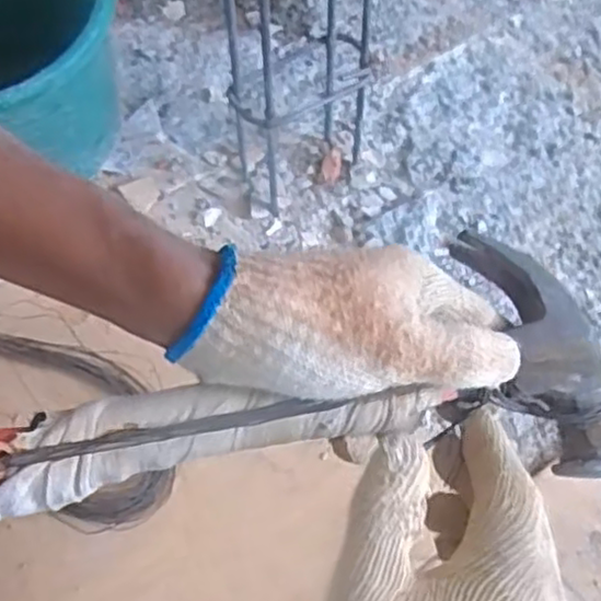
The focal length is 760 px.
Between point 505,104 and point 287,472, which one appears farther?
point 505,104

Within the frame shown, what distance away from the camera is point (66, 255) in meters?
0.31

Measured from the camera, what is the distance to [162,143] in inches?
34.95

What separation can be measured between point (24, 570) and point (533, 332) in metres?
0.49

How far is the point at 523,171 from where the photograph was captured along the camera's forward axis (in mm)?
899

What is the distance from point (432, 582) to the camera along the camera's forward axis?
0.28 metres

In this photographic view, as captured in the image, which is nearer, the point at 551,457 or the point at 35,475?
the point at 35,475

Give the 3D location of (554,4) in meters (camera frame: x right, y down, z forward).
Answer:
(0.340, -0.395, 1.043)

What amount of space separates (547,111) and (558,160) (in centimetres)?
7.7

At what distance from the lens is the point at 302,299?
0.30m

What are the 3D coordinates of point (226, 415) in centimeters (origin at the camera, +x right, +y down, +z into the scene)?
(-3.2, 4.9, 32.1)

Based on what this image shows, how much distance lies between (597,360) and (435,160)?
0.60 metres

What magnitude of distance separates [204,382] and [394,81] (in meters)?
0.74

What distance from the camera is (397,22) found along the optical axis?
1.04 metres

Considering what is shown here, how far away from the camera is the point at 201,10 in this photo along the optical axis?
1.04 meters

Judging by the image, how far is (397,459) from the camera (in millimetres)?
289

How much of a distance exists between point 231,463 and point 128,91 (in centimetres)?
50.4

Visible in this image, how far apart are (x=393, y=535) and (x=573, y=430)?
0.12 metres

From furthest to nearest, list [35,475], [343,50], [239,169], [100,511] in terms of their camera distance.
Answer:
[343,50]
[239,169]
[100,511]
[35,475]

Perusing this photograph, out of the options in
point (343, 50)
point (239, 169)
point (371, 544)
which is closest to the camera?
point (371, 544)

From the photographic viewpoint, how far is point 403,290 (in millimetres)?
319

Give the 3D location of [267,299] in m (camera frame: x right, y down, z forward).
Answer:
(-0.013, 0.000, 0.302)

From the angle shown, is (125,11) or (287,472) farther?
(125,11)
